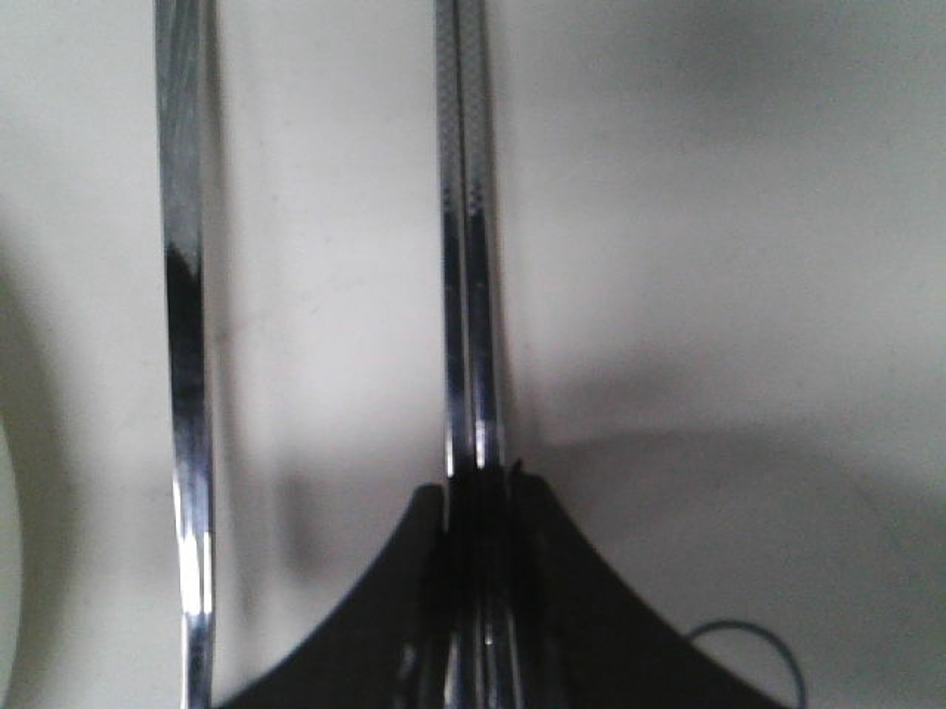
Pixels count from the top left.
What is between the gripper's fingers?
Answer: Two thin, shiny metal rods, side by side
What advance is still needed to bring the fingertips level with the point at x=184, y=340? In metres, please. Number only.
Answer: 0.025
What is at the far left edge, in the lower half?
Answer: It's the curved edge of something pale, mostly out of view.
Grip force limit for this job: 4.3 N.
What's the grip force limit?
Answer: 4.3 N
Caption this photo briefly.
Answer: Slim metal rods on a pale surface
